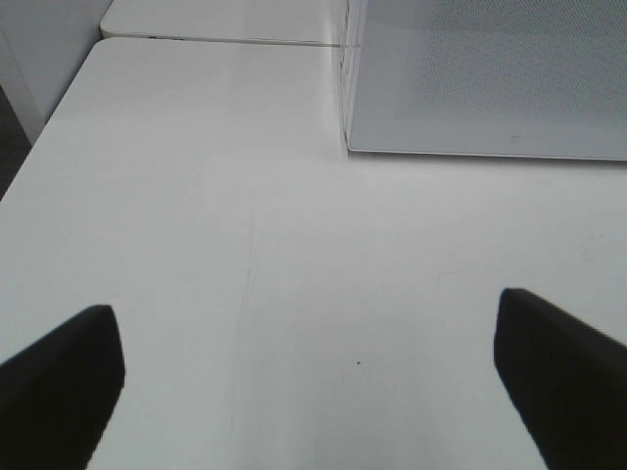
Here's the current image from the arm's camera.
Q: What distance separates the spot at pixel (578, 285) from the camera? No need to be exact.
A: Around 449 millimetres.
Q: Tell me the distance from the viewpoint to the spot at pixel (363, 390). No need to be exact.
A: Around 377 millimetres.
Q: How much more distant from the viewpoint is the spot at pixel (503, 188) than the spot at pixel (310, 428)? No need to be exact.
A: Around 172 millimetres.
